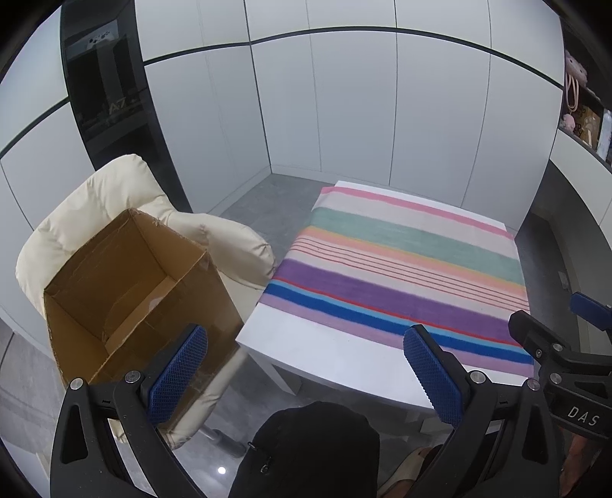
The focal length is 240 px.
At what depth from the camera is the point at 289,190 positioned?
1.52m

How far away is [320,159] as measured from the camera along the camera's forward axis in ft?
4.76

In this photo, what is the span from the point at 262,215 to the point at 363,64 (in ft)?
3.44

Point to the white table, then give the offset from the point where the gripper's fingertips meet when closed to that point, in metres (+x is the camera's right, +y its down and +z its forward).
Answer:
(325, 353), offset (0.033, 0.112, 0.216)

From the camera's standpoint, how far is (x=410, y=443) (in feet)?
1.85

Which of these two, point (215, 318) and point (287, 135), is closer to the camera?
point (215, 318)

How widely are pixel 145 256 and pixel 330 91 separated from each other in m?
1.23

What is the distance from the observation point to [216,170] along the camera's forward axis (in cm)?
126.4

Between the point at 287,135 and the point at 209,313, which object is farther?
the point at 287,135

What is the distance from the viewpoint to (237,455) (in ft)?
1.75

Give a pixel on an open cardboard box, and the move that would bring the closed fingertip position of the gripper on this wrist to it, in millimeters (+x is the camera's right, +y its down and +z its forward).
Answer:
(130,291), offset (-418, 44, 316)

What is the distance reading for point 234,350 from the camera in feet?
1.34

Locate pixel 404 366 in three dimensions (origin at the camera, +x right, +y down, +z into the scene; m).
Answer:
(0.155, 0.166, 0.314)

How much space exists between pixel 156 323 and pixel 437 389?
268 millimetres

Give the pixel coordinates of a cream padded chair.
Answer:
(96,199)

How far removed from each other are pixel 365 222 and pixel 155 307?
47.1 cm

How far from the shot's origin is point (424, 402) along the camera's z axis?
26.8 cm

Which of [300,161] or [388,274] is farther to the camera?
[300,161]

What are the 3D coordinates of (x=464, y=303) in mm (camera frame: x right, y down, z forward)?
(306, 86, 369)

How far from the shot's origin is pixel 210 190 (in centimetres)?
127.6
